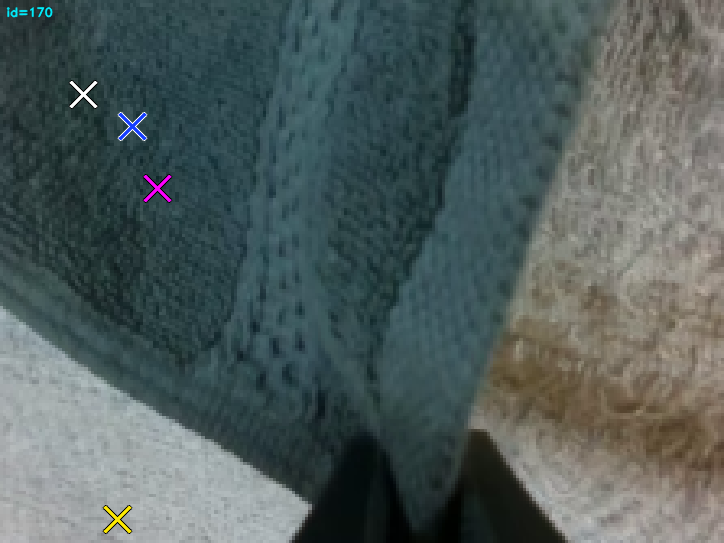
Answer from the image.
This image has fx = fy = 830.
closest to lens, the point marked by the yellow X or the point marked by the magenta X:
the point marked by the magenta X
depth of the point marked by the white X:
5.7 inches
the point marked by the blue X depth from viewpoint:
5.6 inches
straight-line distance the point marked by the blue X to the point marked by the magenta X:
0.5 inches
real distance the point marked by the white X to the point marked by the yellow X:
4.3 inches
